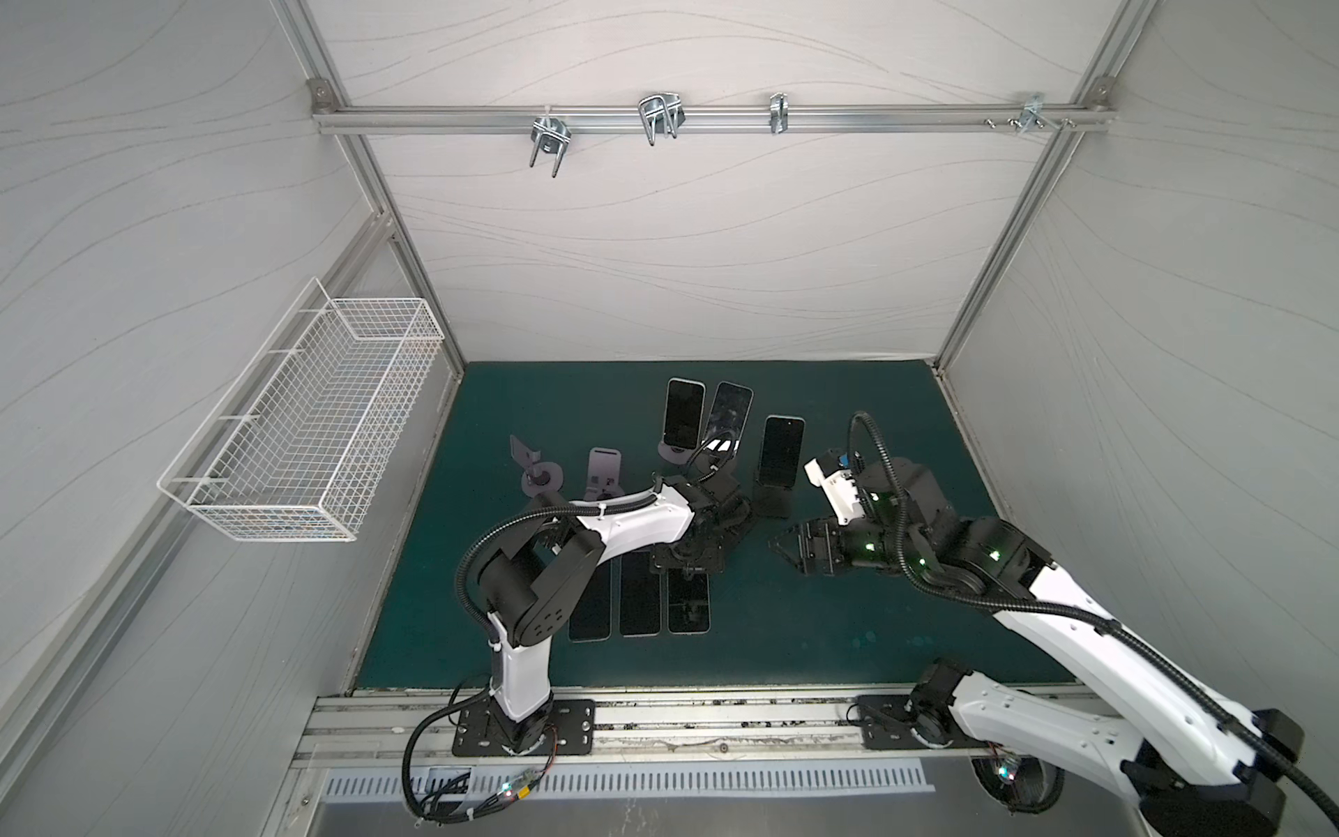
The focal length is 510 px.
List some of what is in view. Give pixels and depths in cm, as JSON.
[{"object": "purple phone on front stand", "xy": [639, 591], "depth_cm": 87.0}, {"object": "white wire basket", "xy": [295, 448], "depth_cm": 68.9}, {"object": "aluminium top cross bar", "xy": [326, 118], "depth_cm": 78.2}, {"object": "white slotted cable duct", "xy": [369, 788], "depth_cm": 70.5}, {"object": "aluminium base rail", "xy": [633, 723], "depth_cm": 76.5}, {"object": "metal bolt bracket", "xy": [1032, 111], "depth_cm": 78.2}]
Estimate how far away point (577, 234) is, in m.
1.003
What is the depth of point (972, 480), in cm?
105.0
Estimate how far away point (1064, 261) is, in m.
0.899
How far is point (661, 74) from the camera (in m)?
0.797
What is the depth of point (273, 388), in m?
0.665
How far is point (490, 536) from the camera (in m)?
0.468
